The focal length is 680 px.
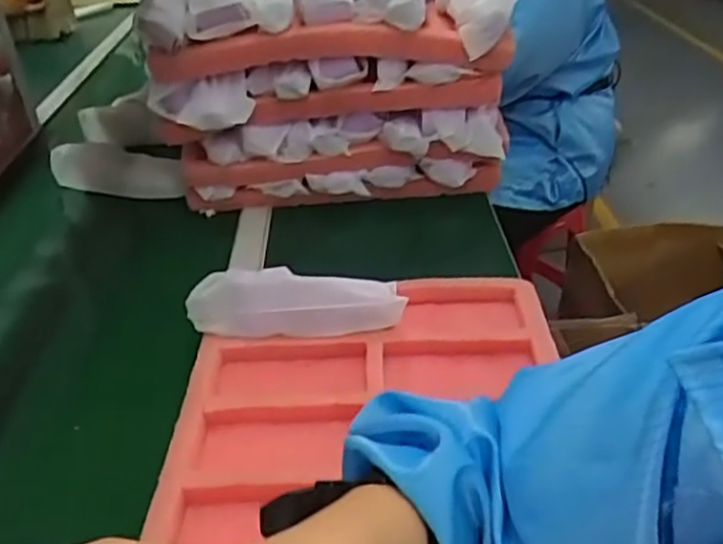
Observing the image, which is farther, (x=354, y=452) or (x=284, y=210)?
(x=284, y=210)

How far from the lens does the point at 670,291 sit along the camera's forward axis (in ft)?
4.950

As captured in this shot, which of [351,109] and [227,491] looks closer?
[227,491]

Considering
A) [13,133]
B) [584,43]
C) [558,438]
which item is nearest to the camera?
[558,438]

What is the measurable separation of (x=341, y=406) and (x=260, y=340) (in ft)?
0.376

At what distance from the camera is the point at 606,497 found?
0.314 meters

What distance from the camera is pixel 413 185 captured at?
934mm

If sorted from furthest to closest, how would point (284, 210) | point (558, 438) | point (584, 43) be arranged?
point (584, 43) → point (284, 210) → point (558, 438)

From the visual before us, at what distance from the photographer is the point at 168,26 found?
763mm

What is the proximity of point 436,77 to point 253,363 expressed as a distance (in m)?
0.419

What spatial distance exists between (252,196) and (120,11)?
1.353m

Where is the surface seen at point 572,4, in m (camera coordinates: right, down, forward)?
(0.412, -0.522, 1.330)

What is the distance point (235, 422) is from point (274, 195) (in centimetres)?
41.5

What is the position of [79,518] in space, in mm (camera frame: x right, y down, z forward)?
(-245, 214, 592)

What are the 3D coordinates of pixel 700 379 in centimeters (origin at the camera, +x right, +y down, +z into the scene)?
(13.2, 4.2, 26.4)

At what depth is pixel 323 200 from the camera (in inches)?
37.00

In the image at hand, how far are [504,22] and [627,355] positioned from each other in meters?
0.558

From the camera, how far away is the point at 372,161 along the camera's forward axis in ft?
2.922

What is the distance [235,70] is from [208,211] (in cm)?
21.6

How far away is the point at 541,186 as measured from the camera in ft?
4.503

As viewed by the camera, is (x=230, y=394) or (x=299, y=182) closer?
(x=230, y=394)

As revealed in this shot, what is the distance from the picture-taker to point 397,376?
645 mm

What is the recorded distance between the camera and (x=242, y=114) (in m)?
0.851
